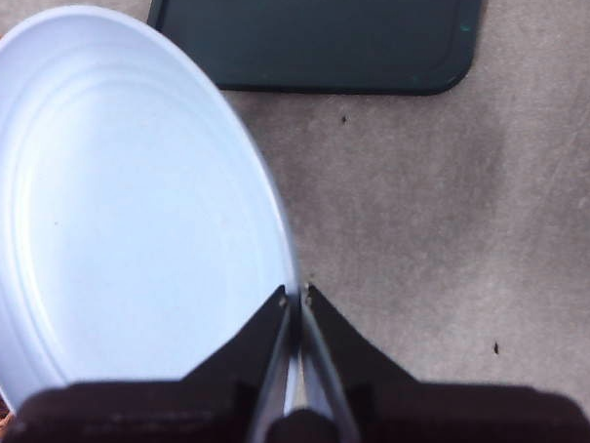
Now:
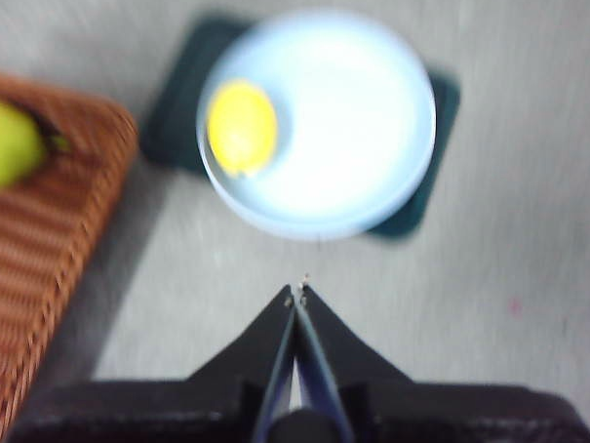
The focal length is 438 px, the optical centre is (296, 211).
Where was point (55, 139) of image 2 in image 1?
hidden
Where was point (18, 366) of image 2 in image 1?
hidden
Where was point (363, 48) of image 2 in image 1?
out of view
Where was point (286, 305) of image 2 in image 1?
on the gripper
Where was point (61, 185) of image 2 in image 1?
hidden
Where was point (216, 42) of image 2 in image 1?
out of view
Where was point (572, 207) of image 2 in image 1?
out of view
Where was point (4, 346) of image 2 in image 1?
hidden
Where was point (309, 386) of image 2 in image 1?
on the gripper
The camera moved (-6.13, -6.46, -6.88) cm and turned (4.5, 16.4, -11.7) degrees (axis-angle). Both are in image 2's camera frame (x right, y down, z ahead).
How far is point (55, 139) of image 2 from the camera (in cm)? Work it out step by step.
Same point in image 1: hidden, so can't triangulate
Depth ≈ 39.9 cm
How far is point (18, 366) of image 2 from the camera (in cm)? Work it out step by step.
Same point in image 1: hidden, so can't triangulate
Depth ≈ 29.3 cm
